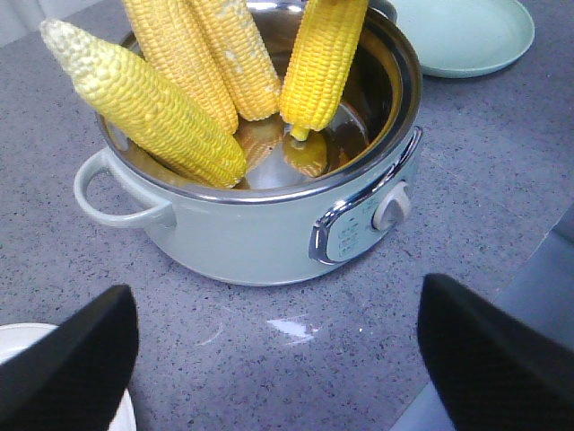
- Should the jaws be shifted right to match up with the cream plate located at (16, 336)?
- No.
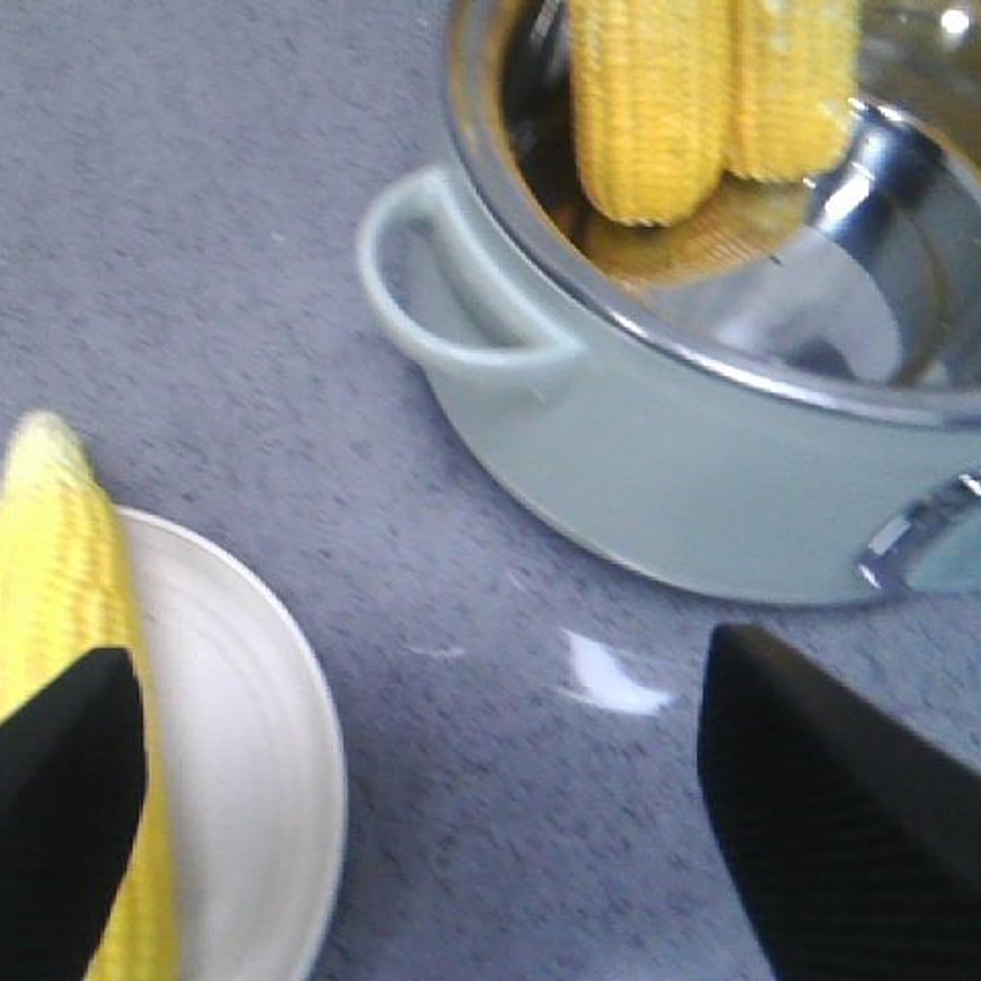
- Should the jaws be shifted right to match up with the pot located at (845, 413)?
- Yes.
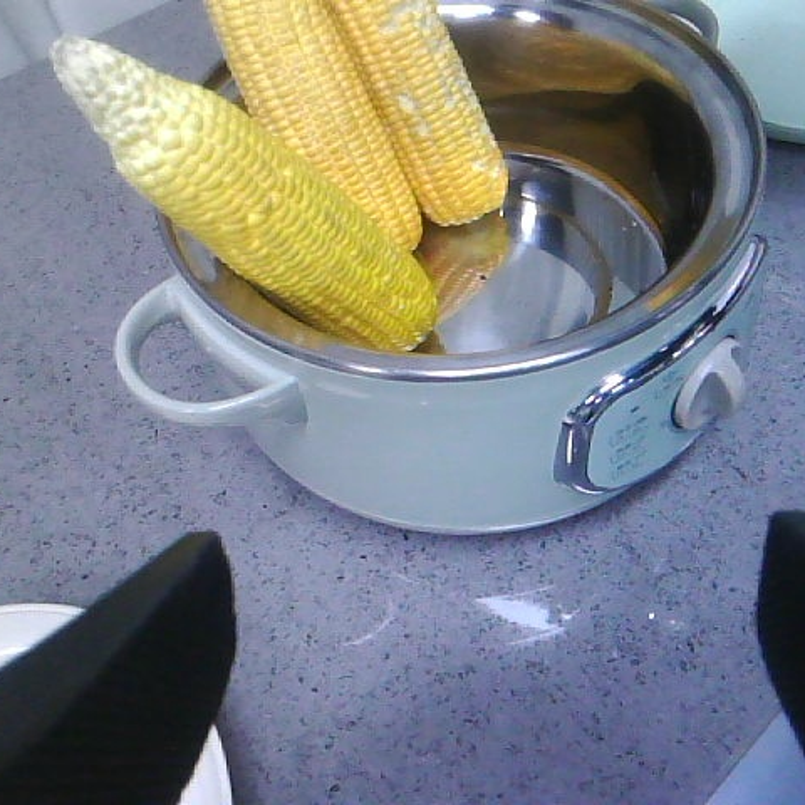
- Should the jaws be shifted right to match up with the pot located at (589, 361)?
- Yes.
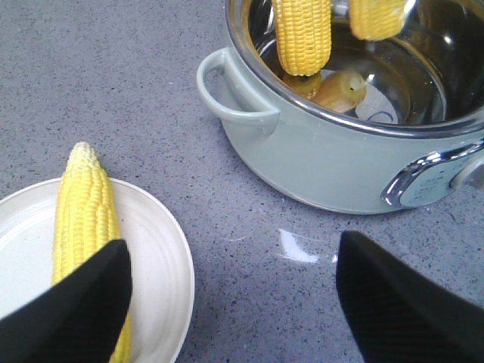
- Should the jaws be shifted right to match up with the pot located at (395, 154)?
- Yes.
